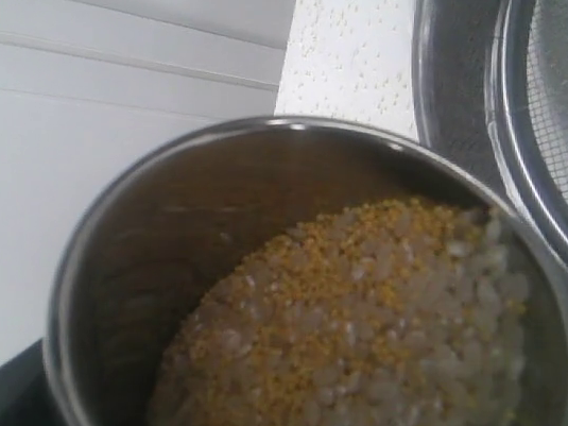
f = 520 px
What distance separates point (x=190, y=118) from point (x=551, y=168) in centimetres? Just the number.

62.0

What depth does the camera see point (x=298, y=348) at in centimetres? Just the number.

9.0

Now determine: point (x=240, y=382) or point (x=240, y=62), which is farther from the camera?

point (x=240, y=62)

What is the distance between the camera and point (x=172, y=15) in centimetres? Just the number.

68.0

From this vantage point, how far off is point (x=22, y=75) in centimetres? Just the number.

61.2

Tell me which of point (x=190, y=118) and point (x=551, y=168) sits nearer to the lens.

point (x=551, y=168)

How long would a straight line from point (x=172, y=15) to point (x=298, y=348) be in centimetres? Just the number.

67.1

